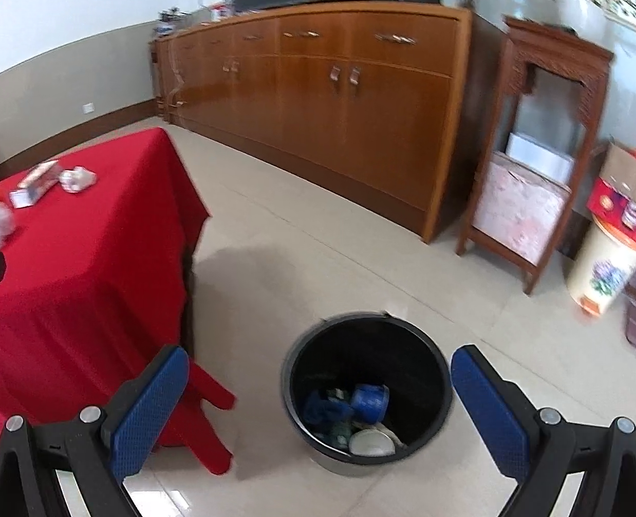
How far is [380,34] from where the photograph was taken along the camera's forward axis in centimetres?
78.2

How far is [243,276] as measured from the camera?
90.9cm

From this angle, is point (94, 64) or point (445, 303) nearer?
point (445, 303)

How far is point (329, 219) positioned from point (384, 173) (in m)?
0.261

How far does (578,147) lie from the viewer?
2.648 feet

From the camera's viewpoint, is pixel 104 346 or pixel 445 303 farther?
pixel 445 303

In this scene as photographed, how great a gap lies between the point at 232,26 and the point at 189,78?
65.4 cm

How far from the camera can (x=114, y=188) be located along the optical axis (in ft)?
1.250

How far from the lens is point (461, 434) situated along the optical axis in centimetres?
54.6

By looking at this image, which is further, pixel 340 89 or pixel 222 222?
pixel 222 222

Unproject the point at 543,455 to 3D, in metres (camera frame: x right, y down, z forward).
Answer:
(0.053, 0.047, 0.049)

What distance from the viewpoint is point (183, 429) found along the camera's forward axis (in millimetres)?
369

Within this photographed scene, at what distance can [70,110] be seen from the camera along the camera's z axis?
74.64 inches

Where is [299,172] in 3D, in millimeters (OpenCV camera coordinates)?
(-85, -387, 1390)

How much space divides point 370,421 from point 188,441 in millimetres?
319

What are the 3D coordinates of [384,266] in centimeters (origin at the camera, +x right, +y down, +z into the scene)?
(20.4, 2.6, 95.4)

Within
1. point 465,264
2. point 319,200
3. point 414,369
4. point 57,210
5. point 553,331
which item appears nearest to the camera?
point 57,210

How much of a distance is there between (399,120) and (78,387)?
1032 millimetres

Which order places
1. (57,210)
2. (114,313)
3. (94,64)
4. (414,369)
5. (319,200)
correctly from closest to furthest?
1. (114,313)
2. (57,210)
3. (414,369)
4. (319,200)
5. (94,64)

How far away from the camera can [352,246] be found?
1.026 metres

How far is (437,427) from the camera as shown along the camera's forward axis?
13.60 inches

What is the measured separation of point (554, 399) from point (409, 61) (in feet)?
3.333

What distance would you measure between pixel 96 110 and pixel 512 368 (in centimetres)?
329.8
